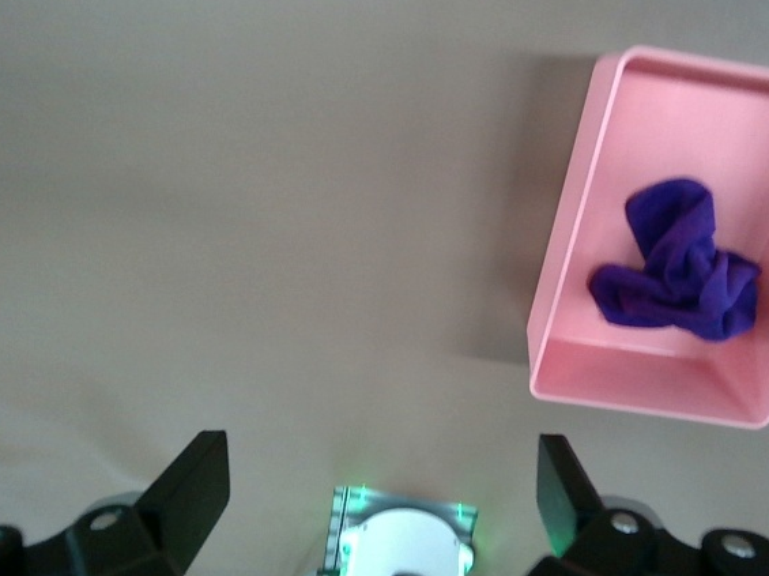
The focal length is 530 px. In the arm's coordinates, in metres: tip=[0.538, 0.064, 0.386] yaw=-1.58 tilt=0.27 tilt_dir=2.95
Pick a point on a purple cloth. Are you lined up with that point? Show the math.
Purple cloth: pixel (679, 266)
Going straight down, the gripper lands at: (428, 167)
Error right in the picture: about 0.235 m
Error up in the picture: about -0.080 m
Picture right, in the arm's axes = (cos(yaw), sin(yaw)) = (cos(-1.58), sin(-1.58)) = (-0.009, -1.000)
Picture up, in the arm's axes = (-sin(yaw), cos(yaw)) = (1.000, -0.009)
Move = error right * picture right + error up * picture up = 0.235 * (-0.009, -1.000) + (-0.080) * (1.000, -0.009) = (-0.082, -0.234) m
Target = tip + move = (0.538, 0.064) + (-0.082, -0.234) = (0.456, -0.170) m
Length of the move = sqrt((-0.082)^2 + (-0.234)^2) = 0.248 m
Lined up (within 0.02 m)? 0.248 >= 0.02, so no
